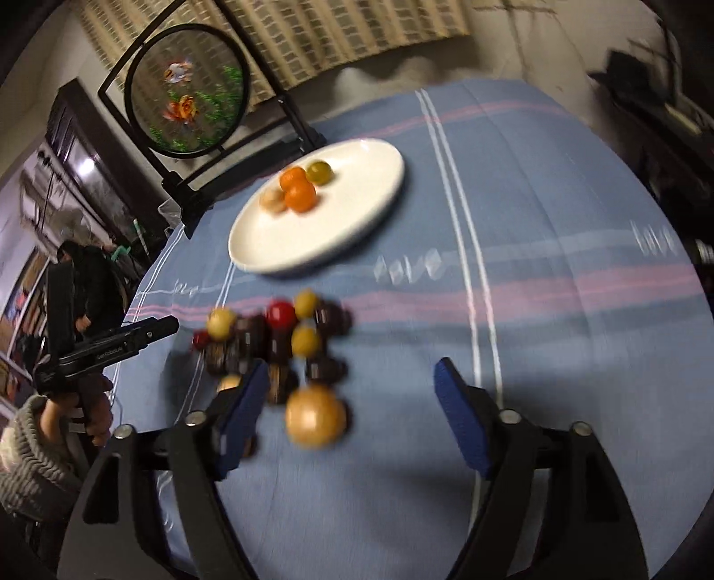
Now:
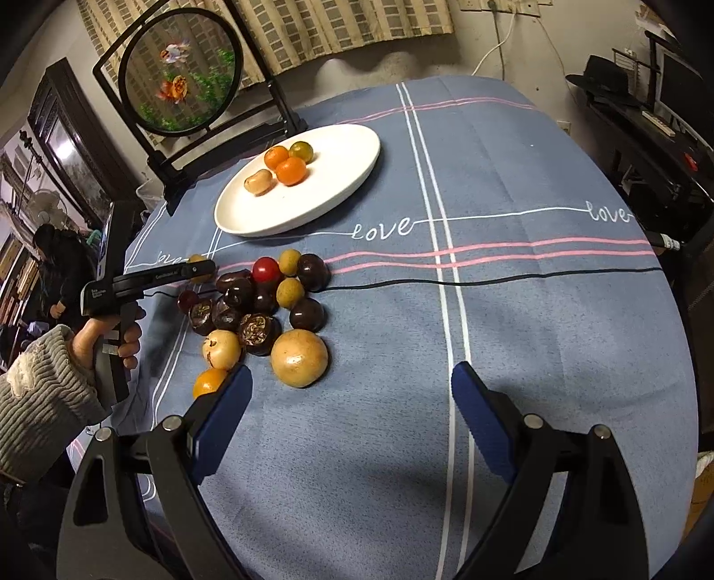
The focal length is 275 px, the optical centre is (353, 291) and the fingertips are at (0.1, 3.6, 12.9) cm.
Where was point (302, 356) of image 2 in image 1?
[318, 420]
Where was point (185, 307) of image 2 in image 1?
[200, 346]
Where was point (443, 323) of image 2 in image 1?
[475, 379]
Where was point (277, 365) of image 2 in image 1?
[292, 426]
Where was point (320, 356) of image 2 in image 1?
[337, 420]
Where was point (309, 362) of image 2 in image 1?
[325, 427]
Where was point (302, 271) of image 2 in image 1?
[318, 318]
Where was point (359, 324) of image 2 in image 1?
[381, 378]
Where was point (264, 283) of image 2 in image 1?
[278, 329]
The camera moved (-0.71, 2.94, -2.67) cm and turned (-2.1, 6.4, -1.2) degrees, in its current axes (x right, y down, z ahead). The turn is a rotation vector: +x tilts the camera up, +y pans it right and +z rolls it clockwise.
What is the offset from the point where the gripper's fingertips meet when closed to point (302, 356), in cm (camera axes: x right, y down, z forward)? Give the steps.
Same point in image 1: (318, 420)
Lens distortion: too large to triangulate
Depth by eye ≈ 19.5 cm
Right of the camera ≈ -3.8 cm
Down from the camera ≈ 4.8 cm
From the fingertips = (right, down, depth) - fingertips = (-3.8, 4.8, 19.5) - (0.1, 3.6, 12.9) = (-3.9, 1.2, 6.6) cm
Between the fingers? no
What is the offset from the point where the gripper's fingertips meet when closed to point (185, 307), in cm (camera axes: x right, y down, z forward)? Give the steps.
Same point in image 1: (200, 346)
Lens distortion: too large to triangulate
Depth by eye ≈ 28.7 cm
Right of the camera ≈ -20.3 cm
Down from the camera ≈ 1.9 cm
From the fingertips = (right, down, depth) - fingertips = (-20.3, 1.9, 28.7) - (0.1, 3.6, 12.9) = (-20.4, -1.7, 15.8) cm
Between the fingers? no
